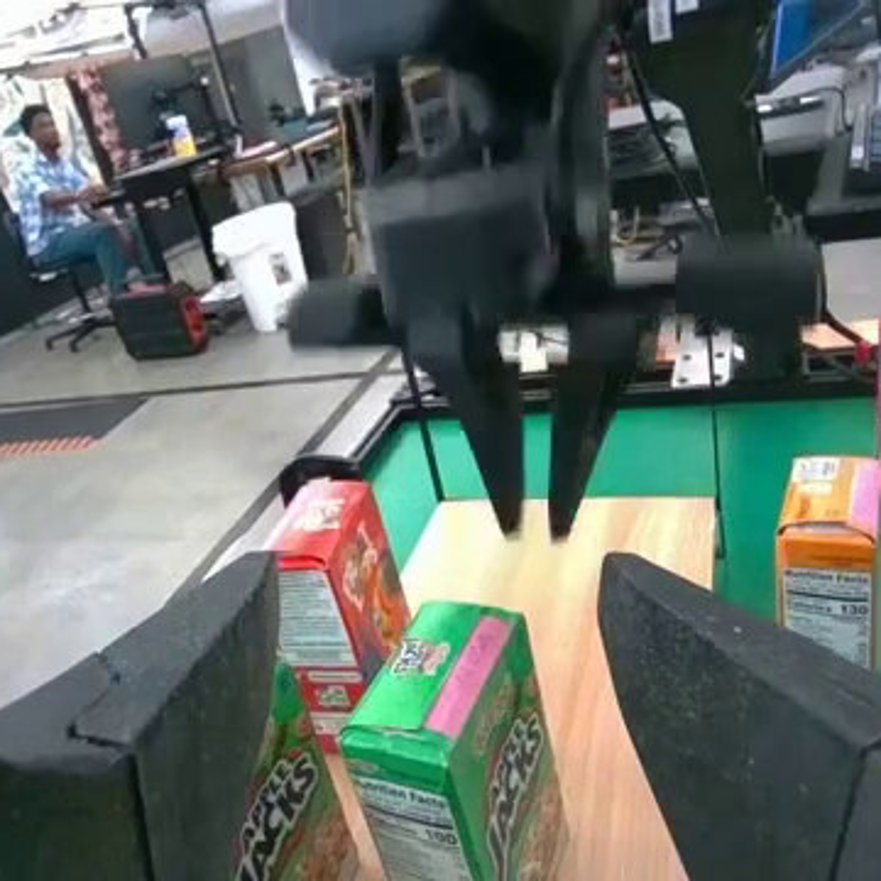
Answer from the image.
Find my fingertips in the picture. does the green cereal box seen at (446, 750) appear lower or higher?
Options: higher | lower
lower
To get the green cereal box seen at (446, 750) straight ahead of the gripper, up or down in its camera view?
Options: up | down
down
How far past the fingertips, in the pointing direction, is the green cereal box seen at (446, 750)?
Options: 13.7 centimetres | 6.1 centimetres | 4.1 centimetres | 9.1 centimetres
9.1 centimetres
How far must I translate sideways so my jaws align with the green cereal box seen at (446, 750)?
1.2 centimetres right
